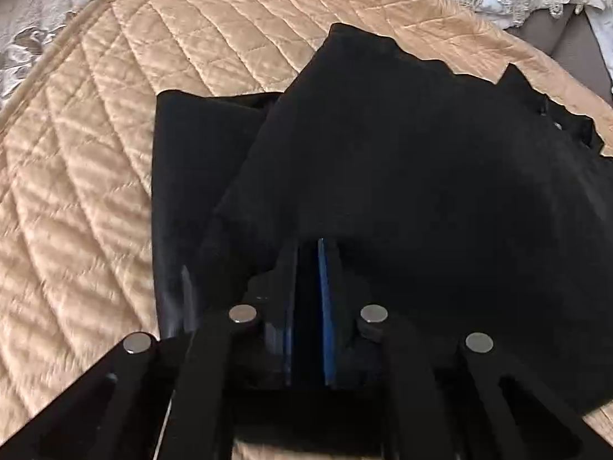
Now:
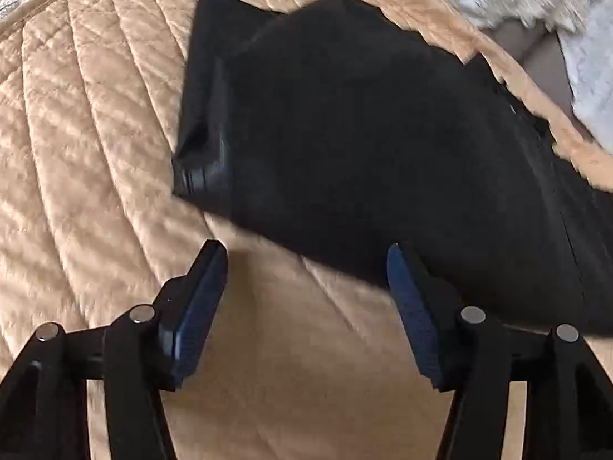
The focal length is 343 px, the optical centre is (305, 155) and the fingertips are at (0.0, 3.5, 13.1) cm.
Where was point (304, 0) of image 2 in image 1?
[300, 56]
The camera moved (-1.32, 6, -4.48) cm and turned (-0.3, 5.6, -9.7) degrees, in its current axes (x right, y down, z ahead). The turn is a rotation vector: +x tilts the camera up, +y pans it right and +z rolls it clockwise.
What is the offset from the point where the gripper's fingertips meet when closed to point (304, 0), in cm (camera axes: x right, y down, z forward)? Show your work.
In image 1: (300, 56)
Lens distortion: too large to triangulate
Depth: about 26.7 cm
Right of the camera: about -0.1 cm
Down from the camera: about -13.0 cm
Offset = (right, down, depth) - fingertips = (-0.1, -13.0, 26.7) - (0.0, 3.5, 13.1) = (-0.1, -16.5, 13.6) cm
Would closing now pinch that exact spot? no
